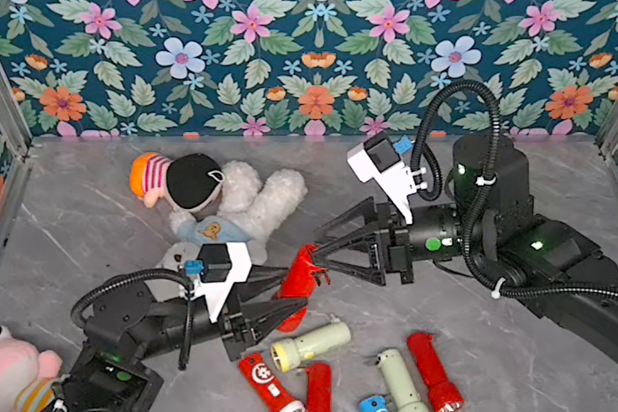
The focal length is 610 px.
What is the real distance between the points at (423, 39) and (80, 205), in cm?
69.3
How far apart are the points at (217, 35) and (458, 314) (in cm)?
62.6
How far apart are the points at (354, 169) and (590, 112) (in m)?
0.82
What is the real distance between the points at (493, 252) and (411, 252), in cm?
8.2
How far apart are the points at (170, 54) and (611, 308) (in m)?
0.84
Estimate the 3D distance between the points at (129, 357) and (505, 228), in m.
0.39
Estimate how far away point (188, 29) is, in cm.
106.8
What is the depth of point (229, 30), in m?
1.07
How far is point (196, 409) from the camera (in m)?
0.89
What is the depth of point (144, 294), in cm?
60.1
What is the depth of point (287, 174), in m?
1.01
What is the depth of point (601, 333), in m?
0.52
